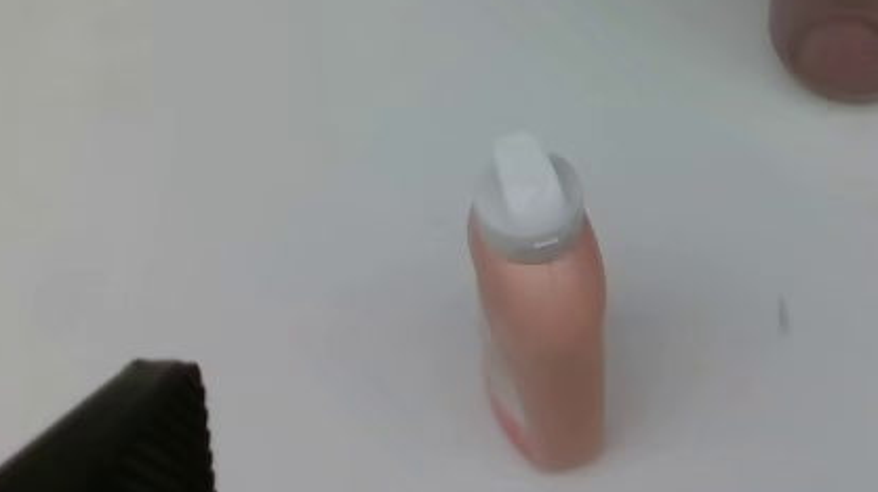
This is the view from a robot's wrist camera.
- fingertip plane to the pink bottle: 0.169 m
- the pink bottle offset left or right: left 0.010 m
